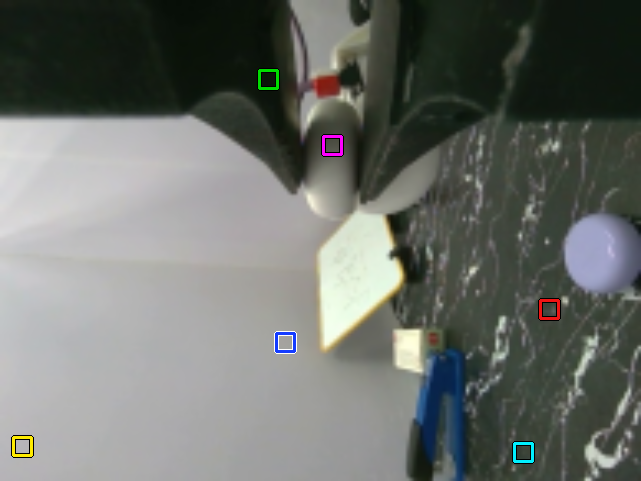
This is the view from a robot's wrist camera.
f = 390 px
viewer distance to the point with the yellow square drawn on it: 483 millimetres.
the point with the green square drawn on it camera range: 61 millimetres.
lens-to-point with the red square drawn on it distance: 302 millimetres.
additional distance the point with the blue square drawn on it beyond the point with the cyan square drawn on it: 377 millimetres.
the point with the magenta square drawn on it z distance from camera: 130 millimetres.
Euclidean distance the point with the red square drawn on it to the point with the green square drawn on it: 313 millimetres.
